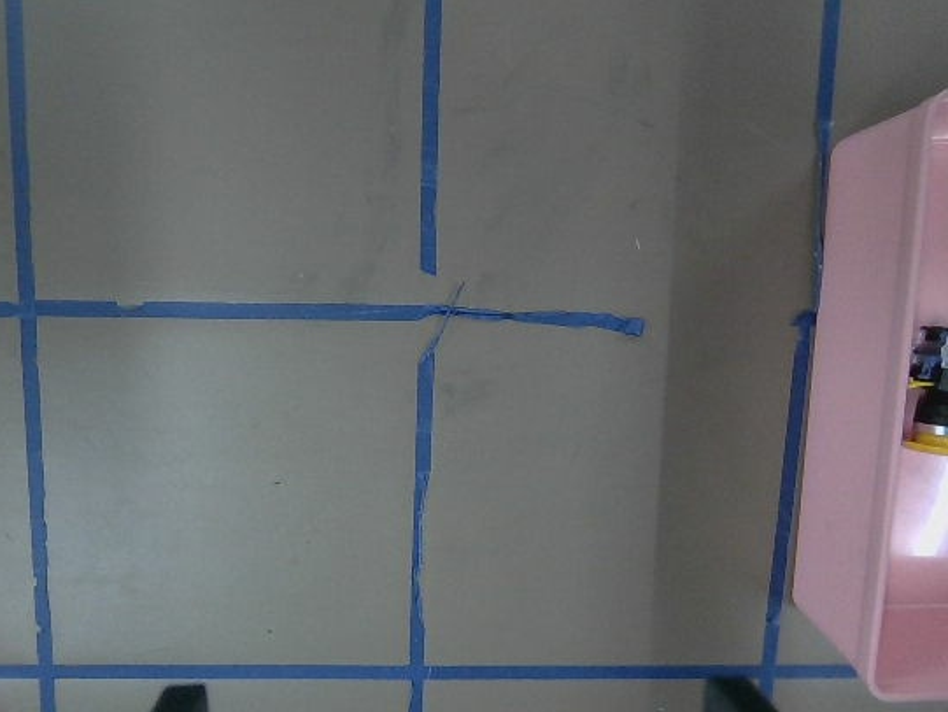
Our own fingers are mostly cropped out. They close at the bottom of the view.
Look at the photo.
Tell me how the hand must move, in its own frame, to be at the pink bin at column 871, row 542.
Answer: Right: 247 millimeters / down: 48 millimeters / forward: 277 millimeters
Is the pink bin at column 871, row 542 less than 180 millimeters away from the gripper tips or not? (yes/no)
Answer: No
